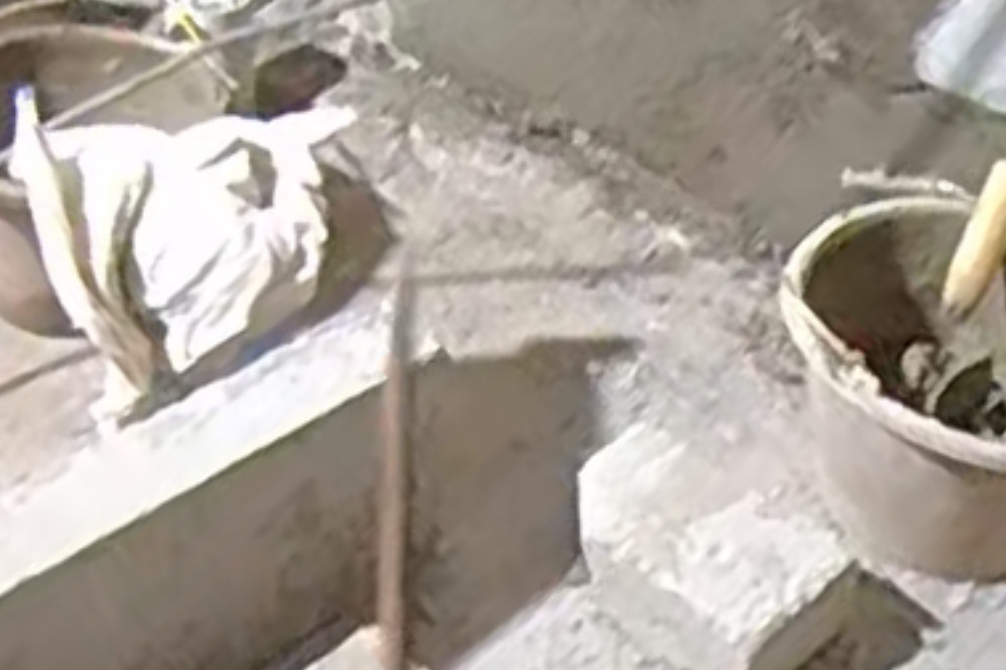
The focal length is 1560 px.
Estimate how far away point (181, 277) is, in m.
1.081
